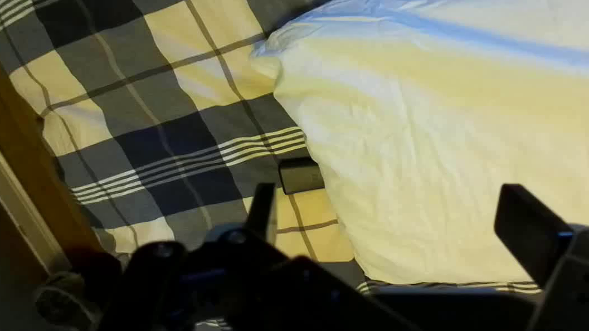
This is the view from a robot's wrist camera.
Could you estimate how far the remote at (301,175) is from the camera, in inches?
Around 24.8 inches
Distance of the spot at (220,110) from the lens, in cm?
Around 61.3 centimeters
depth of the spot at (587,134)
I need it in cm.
Around 42.3 centimeters
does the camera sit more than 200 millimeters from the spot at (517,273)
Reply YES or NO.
YES
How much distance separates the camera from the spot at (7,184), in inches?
Around 61.7 inches
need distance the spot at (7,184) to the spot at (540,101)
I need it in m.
Around 1.760 meters
